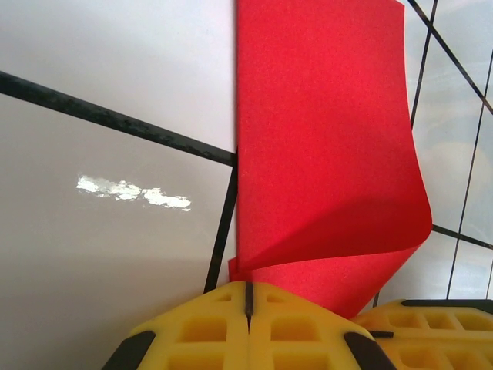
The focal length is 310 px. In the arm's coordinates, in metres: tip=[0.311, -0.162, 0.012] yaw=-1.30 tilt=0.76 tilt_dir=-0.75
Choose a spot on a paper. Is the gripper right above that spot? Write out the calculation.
Paper: pixel (323, 139)
Where the gripper would land: (241, 293)
Gap right in the image ≈ 0.035 m
Gap up in the image ≈ 0.049 m
Image right, in the arm's axes = (cos(yaw), sin(yaw)) = (cos(-1.30), sin(-1.30)) = (0.267, -0.964)
Image up, in the arm's axes = (-sin(yaw), cos(yaw)) = (0.964, 0.267)
Move = gap right · image right + gap up · image up = 0.035 · (0.267, -0.964) + 0.049 · (0.964, 0.267) = (0.057, -0.021) m
Target = tip + move = (0.311, -0.162) + (0.057, -0.021) = (0.368, -0.183) m
Length of the move = √(0.057² + (-0.021)²) = 0.061 m
Lined up (within 0.02 m)? 0.061 ≥ 0.02, so no
